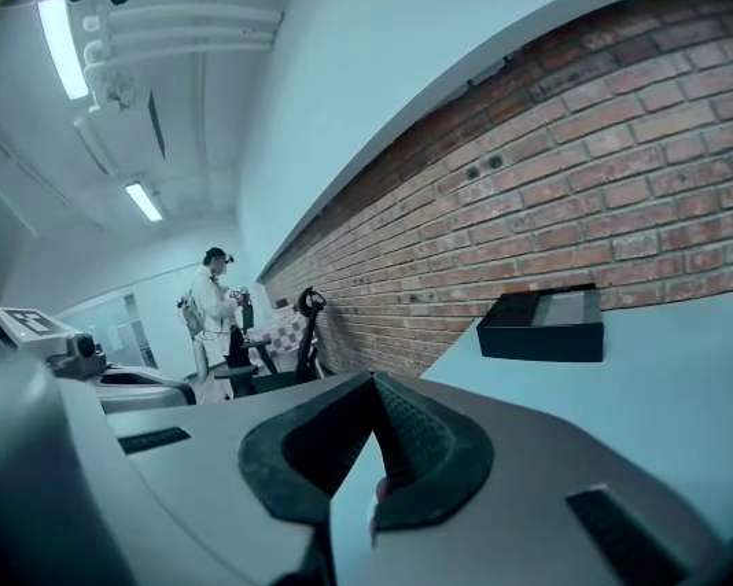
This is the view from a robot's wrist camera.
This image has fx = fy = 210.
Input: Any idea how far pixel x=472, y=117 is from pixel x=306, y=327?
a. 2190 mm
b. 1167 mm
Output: b.
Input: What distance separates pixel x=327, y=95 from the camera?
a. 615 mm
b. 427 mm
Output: a.
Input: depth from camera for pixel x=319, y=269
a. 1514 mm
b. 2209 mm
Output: a.
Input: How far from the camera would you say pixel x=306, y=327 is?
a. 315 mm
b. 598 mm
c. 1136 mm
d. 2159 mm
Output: c.
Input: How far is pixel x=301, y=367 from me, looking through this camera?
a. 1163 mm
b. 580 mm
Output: a.
